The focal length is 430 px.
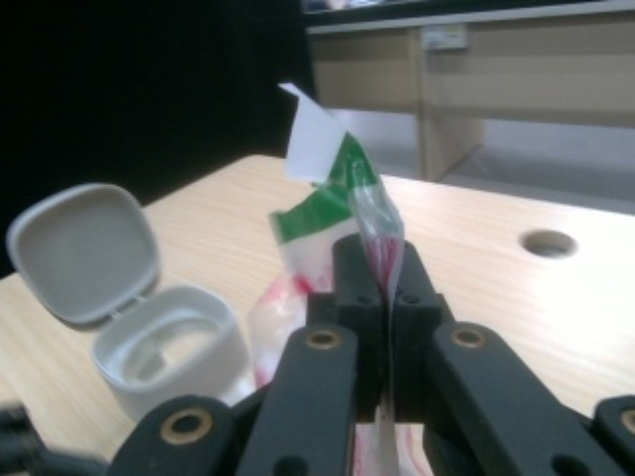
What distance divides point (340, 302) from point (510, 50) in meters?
1.820

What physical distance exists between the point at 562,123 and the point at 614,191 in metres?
0.448

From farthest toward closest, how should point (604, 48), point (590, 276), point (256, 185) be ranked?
point (604, 48)
point (256, 185)
point (590, 276)

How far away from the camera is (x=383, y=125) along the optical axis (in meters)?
2.571

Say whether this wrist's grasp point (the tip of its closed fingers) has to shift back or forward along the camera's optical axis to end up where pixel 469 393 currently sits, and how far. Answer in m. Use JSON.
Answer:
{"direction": "back", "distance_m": 0.056}

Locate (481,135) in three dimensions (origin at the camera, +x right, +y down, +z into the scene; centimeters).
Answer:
(92.8, -57.8, 241.3)

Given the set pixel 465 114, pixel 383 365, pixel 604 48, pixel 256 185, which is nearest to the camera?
pixel 383 365

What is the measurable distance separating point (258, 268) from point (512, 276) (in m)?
0.259

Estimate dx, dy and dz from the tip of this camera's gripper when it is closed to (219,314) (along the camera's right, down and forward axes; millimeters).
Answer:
(-71, 40, 151)

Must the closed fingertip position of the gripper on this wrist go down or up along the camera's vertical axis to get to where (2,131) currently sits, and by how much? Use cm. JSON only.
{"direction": "up", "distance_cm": 21.4}

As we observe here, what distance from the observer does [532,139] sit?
2.399 meters

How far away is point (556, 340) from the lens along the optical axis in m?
0.323

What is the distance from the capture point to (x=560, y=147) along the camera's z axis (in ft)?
7.419

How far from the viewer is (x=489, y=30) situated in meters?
1.585

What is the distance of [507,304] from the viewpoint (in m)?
0.365

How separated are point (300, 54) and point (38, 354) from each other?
4.518ft

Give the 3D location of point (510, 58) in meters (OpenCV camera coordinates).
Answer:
(0.734, -0.680, 1.606)

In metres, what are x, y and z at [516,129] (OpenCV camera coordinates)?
(1.190, -0.644, 2.531)

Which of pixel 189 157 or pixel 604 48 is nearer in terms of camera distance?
pixel 189 157

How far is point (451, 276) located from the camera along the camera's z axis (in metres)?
0.410

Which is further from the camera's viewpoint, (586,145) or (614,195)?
(586,145)

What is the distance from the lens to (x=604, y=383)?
0.285 metres

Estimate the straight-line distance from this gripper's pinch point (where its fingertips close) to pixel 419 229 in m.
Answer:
0.394

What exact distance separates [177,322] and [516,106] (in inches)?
70.32

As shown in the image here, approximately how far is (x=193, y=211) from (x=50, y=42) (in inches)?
22.75

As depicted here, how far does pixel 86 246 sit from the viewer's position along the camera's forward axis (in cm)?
25.4

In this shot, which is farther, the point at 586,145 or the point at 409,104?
the point at 586,145
